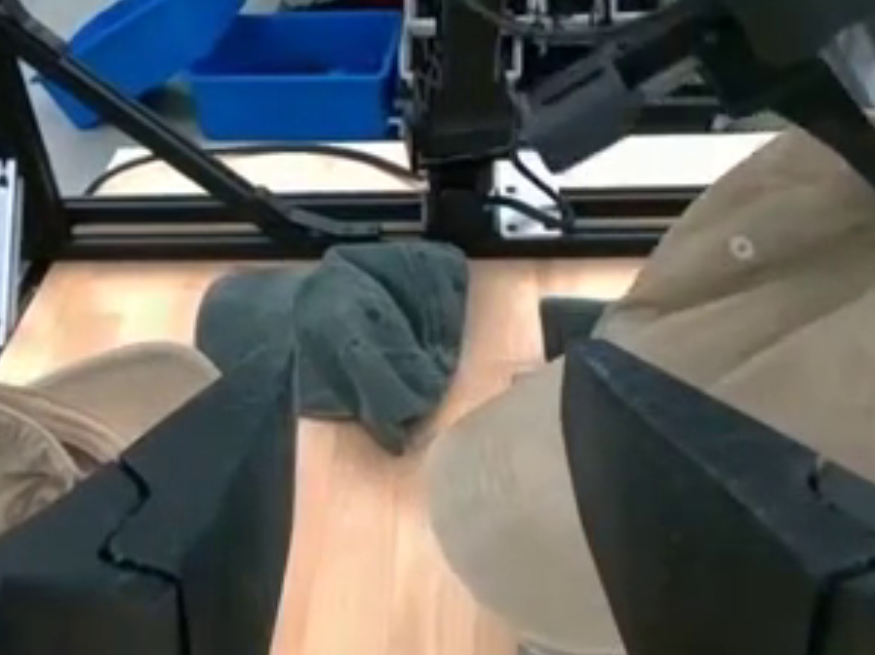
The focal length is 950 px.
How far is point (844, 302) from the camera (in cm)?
29.0
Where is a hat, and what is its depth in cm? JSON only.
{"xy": [33, 434], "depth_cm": 59.0}
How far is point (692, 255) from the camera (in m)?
0.328
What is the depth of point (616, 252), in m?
0.758
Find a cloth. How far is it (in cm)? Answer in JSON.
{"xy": [346, 326], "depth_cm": 63.7}
